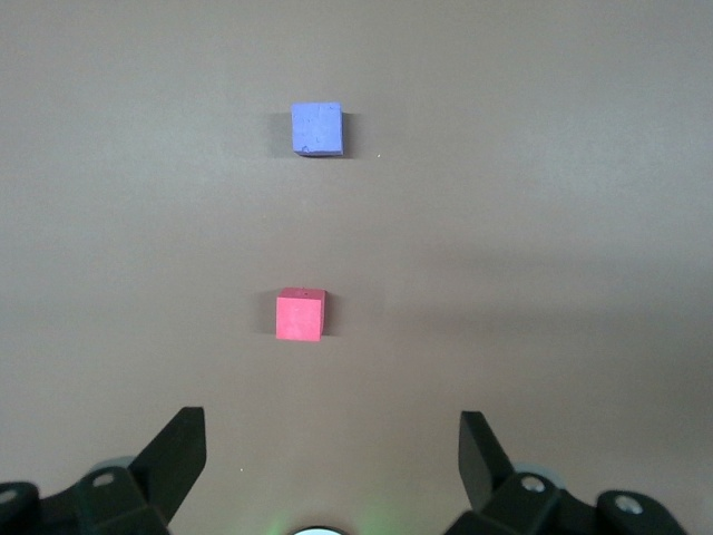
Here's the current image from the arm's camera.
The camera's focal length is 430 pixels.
From where the picture was taken, the spot at pixel x=468, y=235 is about 62 centimetres away.
The z-distance from the camera to the spot at pixel x=484, y=146 is 60 centimetres.
The range from the camera to the spot at pixel x=696, y=211 is 62 centimetres.
The spot at pixel x=324, y=272 has a depth from the camera of 63 centimetres.
The spot at pixel x=515, y=107 sits 59 centimetres from the camera.
The distance separating the spot at pixel x=484, y=146 and the spot at pixel x=324, y=272 is roughly 29 centimetres.
The real-world distance between the spot at pixel x=86, y=45 and the spot at pixel x=696, y=211 is approximately 89 centimetres.
